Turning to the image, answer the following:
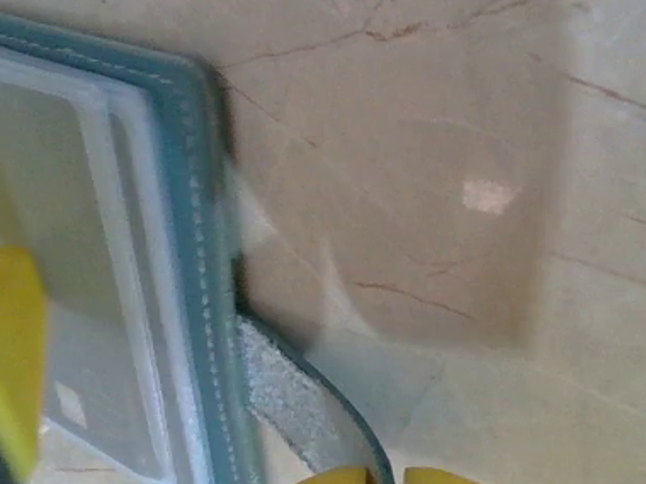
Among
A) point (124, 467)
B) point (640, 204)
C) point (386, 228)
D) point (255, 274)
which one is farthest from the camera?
point (124, 467)

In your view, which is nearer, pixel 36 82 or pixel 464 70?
pixel 464 70

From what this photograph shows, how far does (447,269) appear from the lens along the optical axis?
3.31 inches

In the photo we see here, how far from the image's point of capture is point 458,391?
92mm

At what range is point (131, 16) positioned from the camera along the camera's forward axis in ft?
0.33

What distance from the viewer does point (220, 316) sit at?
0.362ft

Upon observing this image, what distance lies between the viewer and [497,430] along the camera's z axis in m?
0.09

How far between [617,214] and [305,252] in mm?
47

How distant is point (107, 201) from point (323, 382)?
0.145 feet

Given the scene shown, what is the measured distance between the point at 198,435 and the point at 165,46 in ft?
0.22

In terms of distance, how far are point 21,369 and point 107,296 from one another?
1.8 centimetres

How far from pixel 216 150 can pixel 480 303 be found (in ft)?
0.14

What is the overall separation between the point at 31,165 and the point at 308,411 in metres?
0.06

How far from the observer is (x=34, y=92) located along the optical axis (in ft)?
0.35

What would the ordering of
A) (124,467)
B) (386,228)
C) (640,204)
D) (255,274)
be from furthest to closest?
(124,467) → (255,274) → (386,228) → (640,204)

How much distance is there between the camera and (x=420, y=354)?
0.308ft

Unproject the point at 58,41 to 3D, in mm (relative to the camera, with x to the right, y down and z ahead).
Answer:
(-40, -31, 106)

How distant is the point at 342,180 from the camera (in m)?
0.09

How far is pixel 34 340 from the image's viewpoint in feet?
0.41

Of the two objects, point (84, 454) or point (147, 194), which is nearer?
point (147, 194)

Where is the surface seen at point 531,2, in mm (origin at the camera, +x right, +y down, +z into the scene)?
(20, -23, 64)

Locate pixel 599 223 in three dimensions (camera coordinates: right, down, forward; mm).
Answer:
(29, -2, 69)
